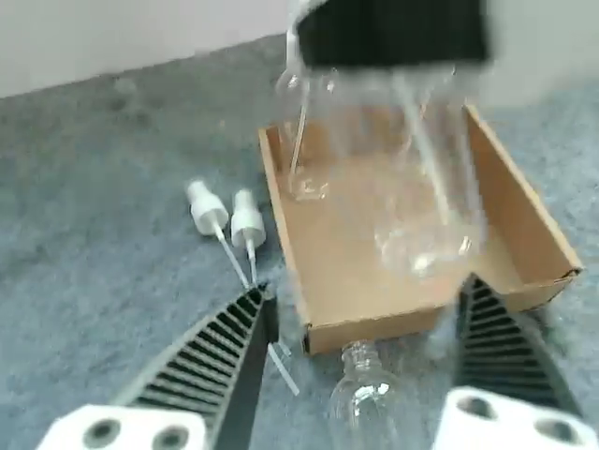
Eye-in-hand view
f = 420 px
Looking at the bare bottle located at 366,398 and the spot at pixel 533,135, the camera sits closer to the bare bottle located at 366,398.
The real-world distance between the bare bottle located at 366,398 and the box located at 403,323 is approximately 1.8 inches.
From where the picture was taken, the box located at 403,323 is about 9.0 inches away.
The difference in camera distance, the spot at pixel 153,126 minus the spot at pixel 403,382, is 5.2 inches.
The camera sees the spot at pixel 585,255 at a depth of 10.7 inches.
